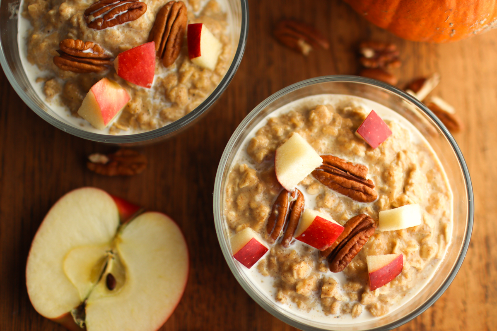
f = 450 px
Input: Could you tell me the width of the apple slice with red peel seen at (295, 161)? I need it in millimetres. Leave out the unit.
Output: 19
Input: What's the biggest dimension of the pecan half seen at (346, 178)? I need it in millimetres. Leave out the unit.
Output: 30
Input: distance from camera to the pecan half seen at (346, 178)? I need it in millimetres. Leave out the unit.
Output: 212
